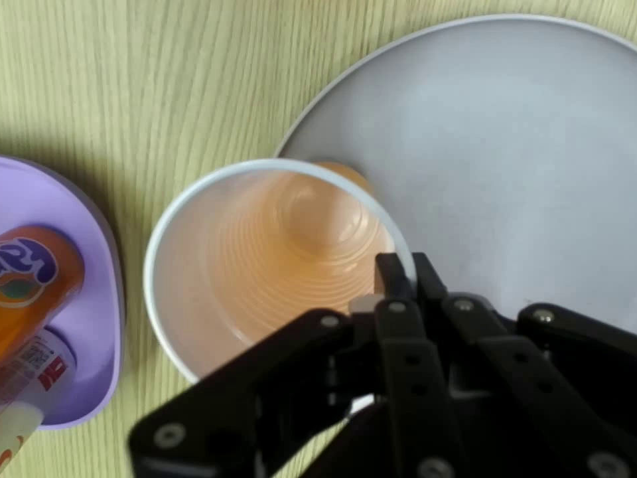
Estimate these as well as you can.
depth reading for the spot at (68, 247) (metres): 0.291
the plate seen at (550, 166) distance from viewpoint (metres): 0.271
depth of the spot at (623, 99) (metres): 0.256
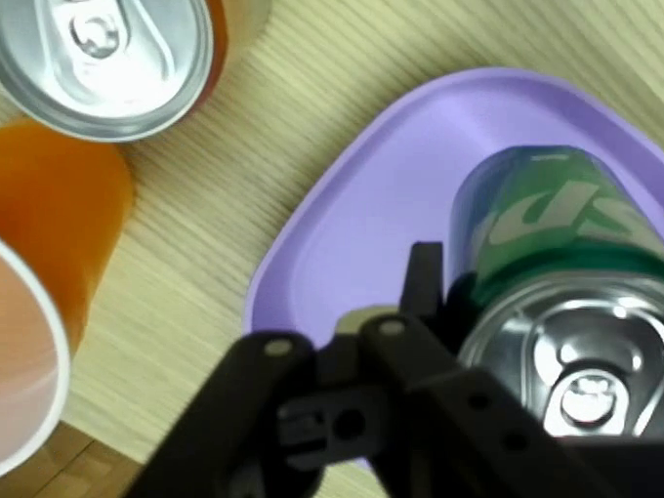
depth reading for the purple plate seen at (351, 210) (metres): 0.301
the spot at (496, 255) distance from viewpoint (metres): 0.146
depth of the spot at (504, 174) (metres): 0.187
